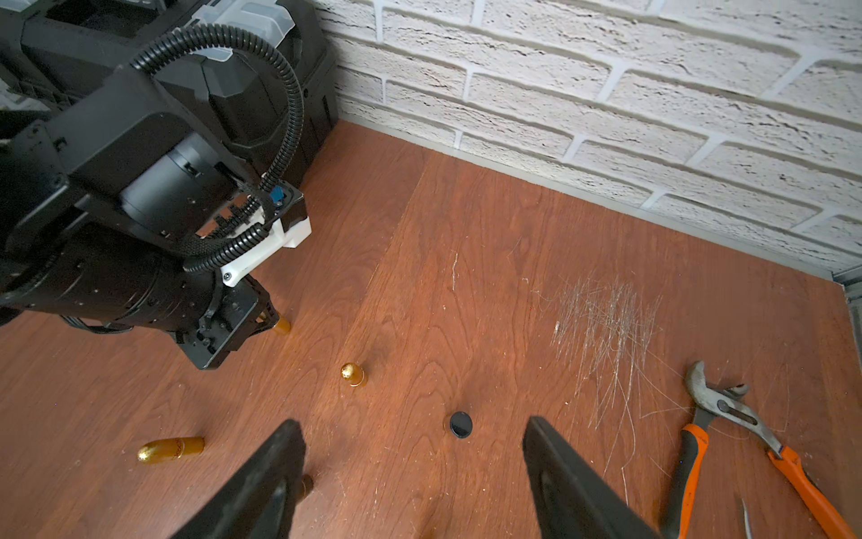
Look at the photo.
The separation between the fingertips and the pliers measures 414 mm.
